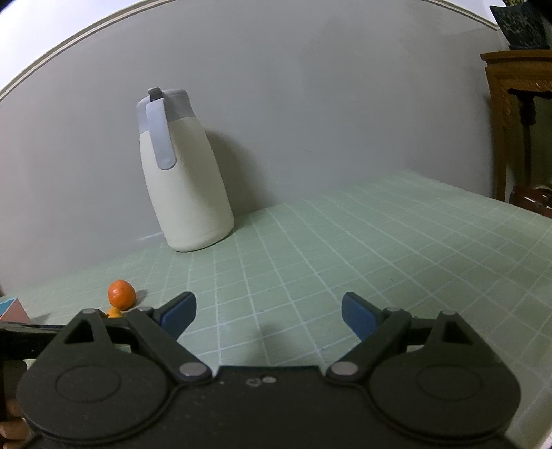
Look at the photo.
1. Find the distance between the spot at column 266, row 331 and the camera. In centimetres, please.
Approx. 21 cm.
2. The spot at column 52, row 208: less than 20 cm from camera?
No.
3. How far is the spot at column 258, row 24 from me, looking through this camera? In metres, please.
Approx. 0.42 m.
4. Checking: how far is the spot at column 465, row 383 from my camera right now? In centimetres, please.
Approx. 4 cm.
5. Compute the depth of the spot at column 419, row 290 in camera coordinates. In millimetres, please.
Approx. 201 mm.
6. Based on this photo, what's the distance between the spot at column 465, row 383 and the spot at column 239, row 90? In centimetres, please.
Approx. 55 cm.
